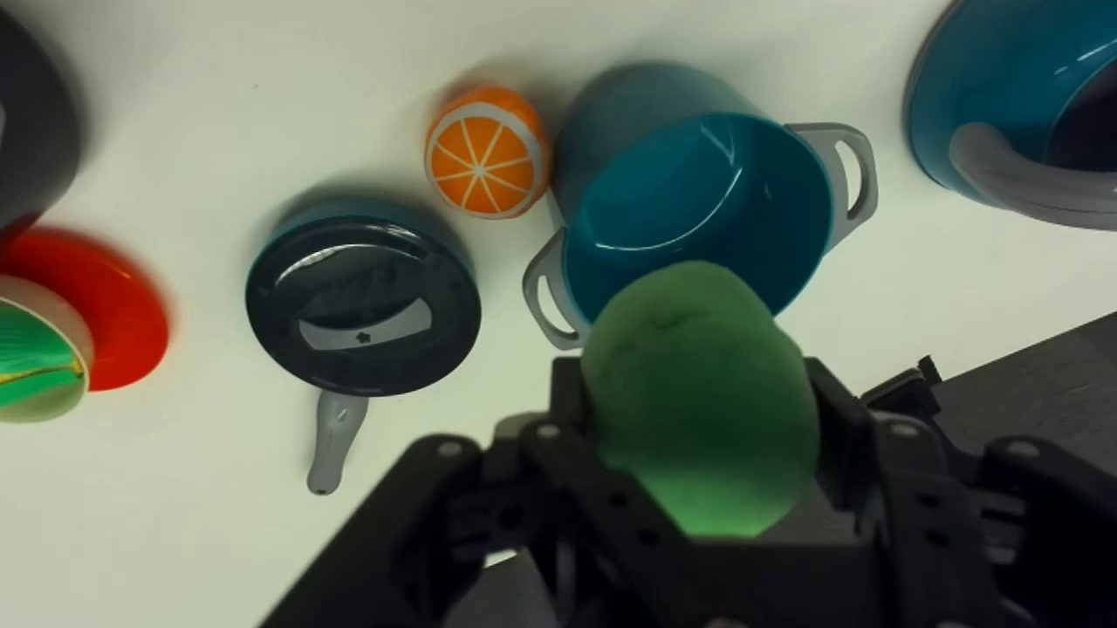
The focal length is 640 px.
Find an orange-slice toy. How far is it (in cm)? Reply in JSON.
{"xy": [484, 157], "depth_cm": 26.0}
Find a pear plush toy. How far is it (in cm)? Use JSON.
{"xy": [698, 392], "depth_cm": 14.1}
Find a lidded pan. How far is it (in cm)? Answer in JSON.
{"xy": [366, 297], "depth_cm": 30.6}
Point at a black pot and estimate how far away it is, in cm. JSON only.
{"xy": [31, 147], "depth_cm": 22.7}
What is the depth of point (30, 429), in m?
0.367
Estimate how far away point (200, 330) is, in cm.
34.4
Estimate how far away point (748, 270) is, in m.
0.317
